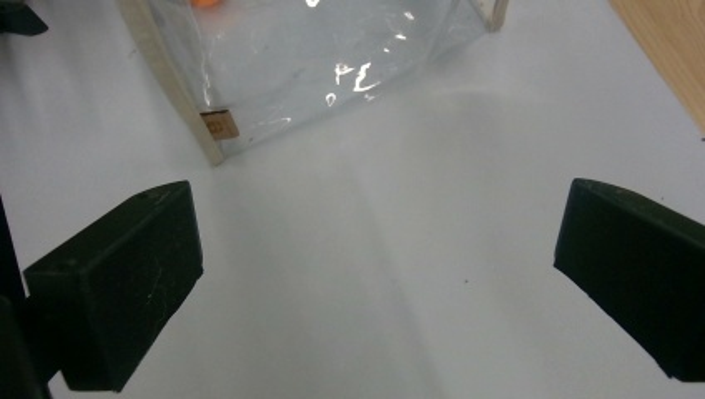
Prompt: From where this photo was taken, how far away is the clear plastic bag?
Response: 283 millimeters.

